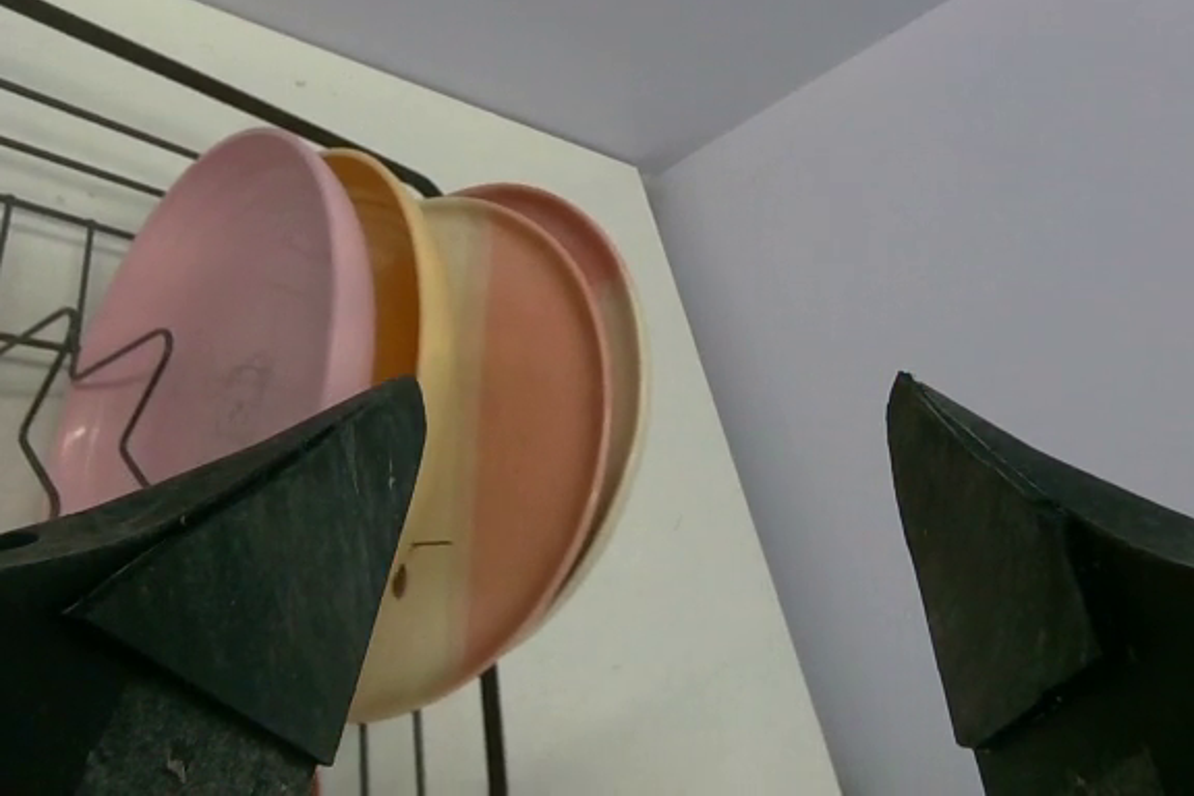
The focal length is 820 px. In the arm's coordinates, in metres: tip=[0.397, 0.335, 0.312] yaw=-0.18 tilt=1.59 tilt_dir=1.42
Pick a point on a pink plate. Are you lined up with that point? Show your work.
Pink plate: at (251, 266)
Where the gripper would land if it went straight down: (42, 687)
Gap right in the image ≈ -0.028 m, after correcting for the viewing angle (in raw pixels, the point is right of the landing spot)
Gap up in the image ≈ 0.120 m
Image right, in the arm's axes = (cos(yaw), sin(yaw)) = (cos(-0.18), sin(-0.18)) = (0.984, -0.179)
Image up, in the arm's axes = (-sin(yaw), cos(yaw)) = (0.179, 0.984)
Move = gap right * image right + gap up * image up = -0.028 * (0.984, -0.179) + 0.120 * (0.179, 0.984) = (-0.006, 0.123) m
Goal = tip + move = (0.397, 0.335) + (-0.006, 0.123) = (0.391, 0.458) m
Distance to move = sqrt((-0.006)^2 + 0.123^2) = 0.123 m
Lined up (within 0.02 m)? 0.123 >= 0.02, so no
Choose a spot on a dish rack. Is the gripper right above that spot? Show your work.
Dish rack: at (52, 334)
Where the gripper would land if it went straight down: (42, 687)
Gap right in the image ≈ -0.060 m
Gap up in the image ≈ 0.123 m
Image right, in the arm's axes = (cos(yaw), sin(yaw)) = (cos(-0.18), sin(-0.18)) = (0.984, -0.179)
Image up, in the arm's axes = (-sin(yaw), cos(yaw)) = (0.179, 0.984)
Move = gap right * image right + gap up * image up = -0.060 * (0.984, -0.179) + 0.123 * (0.179, 0.984) = (-0.037, 0.132) m
Goal = tip + move = (0.397, 0.335) + (-0.037, 0.132) = (0.360, 0.467) m
Distance to move = sqrt((-0.037)^2 + 0.132^2) = 0.137 m
Lined up (within 0.02 m)? 0.137 >= 0.02, so no
